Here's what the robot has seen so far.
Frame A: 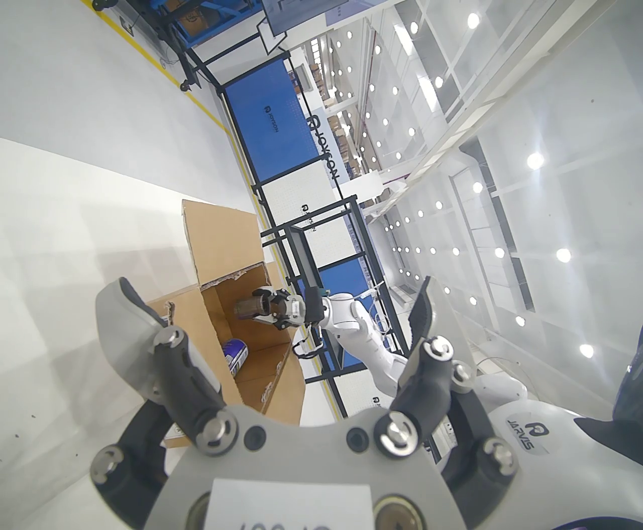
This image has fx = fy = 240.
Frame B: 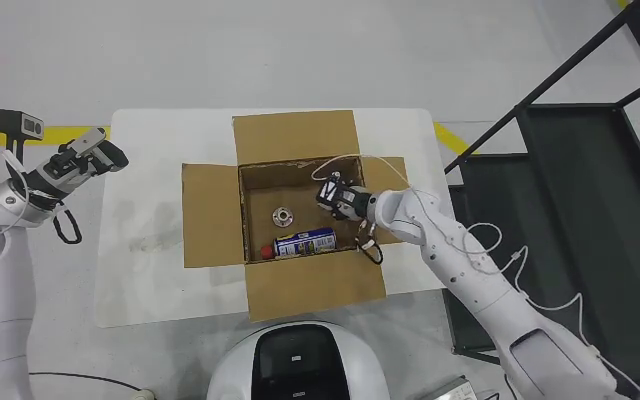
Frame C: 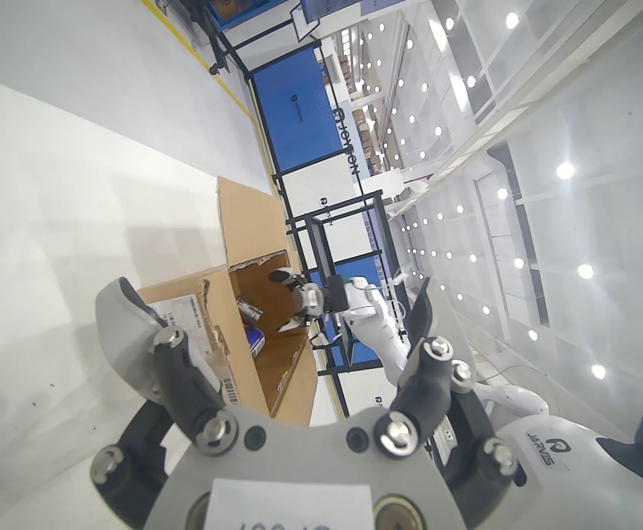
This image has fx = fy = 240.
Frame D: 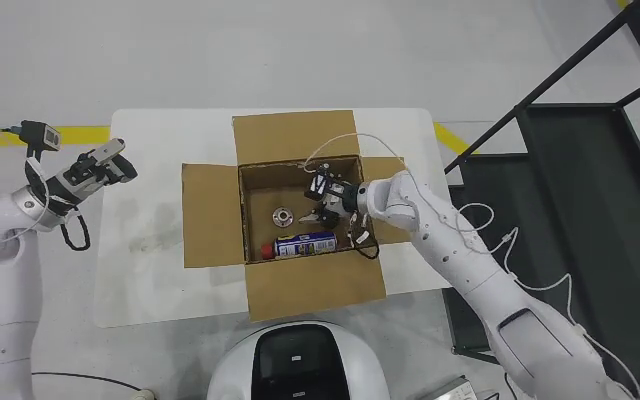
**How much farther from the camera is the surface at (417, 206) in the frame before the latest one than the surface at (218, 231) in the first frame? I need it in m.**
5.78 metres.

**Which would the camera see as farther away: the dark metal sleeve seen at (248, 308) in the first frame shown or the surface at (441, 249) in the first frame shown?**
The surface at (441, 249) in the first frame shown.

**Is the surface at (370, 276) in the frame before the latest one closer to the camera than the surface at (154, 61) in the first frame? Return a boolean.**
False

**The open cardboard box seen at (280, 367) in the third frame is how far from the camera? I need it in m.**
Roughly 0.49 metres.

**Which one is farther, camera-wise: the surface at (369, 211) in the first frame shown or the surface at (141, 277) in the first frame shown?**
The surface at (369, 211) in the first frame shown.

